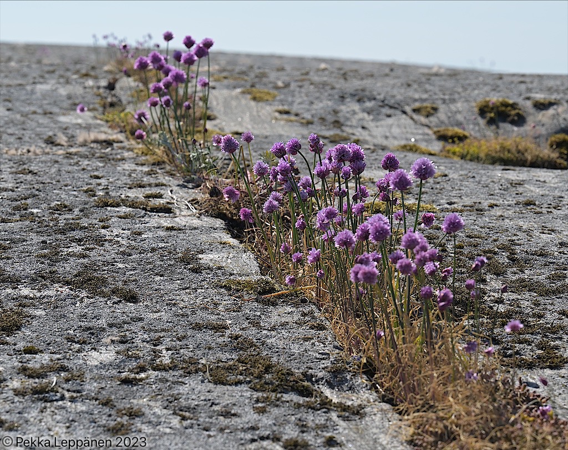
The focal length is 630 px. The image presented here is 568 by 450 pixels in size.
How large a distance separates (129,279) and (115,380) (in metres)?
1.12

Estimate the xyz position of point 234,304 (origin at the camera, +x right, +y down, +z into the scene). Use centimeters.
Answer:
(-28, 45, 356)

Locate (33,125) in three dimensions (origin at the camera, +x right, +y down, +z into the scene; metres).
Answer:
(-3.39, -1.35, 8.52)

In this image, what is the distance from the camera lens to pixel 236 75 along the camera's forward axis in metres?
12.3

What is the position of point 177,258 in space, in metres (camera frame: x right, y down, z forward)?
(-0.70, 0.22, 4.15)

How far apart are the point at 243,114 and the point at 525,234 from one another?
564 cm

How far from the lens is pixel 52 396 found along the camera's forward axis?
2.66m

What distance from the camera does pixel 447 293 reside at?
2.85 m

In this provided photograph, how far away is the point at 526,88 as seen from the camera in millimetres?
11266

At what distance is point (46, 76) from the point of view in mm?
12164

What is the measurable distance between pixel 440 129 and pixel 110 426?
8.08m

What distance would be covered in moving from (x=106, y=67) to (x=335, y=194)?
10669mm

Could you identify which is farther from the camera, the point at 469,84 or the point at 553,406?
the point at 469,84

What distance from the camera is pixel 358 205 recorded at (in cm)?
344

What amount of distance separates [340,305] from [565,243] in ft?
6.91

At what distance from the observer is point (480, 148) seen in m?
8.97

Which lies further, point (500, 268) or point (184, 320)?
point (500, 268)

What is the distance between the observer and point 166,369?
9.48ft

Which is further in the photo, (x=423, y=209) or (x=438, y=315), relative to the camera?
(x=423, y=209)

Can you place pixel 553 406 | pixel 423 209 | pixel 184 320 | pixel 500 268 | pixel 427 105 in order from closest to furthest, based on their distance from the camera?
1. pixel 553 406
2. pixel 184 320
3. pixel 500 268
4. pixel 423 209
5. pixel 427 105

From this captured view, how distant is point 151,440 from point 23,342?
102 cm

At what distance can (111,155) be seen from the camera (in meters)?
7.15

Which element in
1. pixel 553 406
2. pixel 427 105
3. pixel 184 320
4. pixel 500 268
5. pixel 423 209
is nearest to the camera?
pixel 553 406
